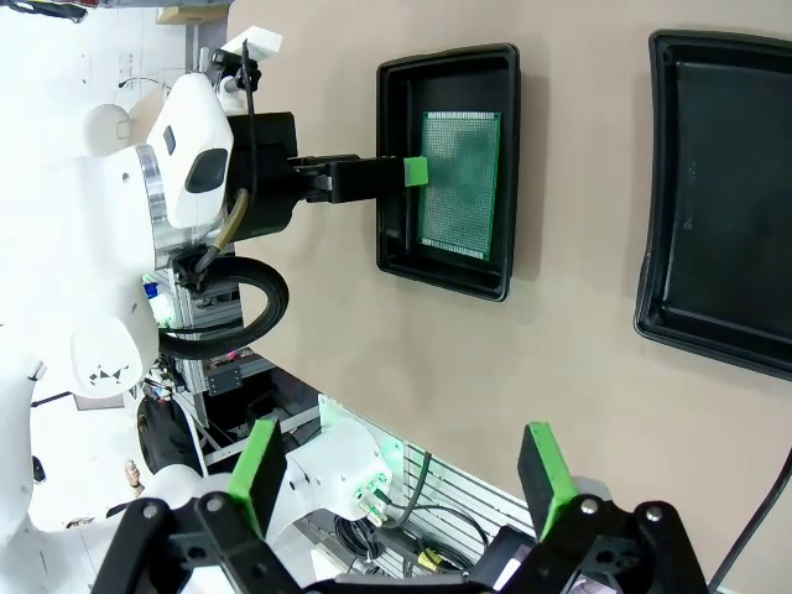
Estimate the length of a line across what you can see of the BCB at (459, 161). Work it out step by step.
Physical size ~ 12.1 cm
Edges: (455, 252), (462, 111)
Apparent size = sqrt((462 - 455)**2 + (252 - 111)**2) = 141 px
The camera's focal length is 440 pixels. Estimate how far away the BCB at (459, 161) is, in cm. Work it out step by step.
Distance from the camera = focal length * physical size / apparent size = 440 * 12.1 / 141 = 37.8 cm
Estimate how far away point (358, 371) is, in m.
0.526
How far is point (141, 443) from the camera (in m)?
1.658
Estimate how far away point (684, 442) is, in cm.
26.4
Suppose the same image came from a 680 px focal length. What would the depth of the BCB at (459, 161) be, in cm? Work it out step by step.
Distance from the camera = focal length * physical size / apparent size = 680 * 12.1 / 141 = 58.4 cm
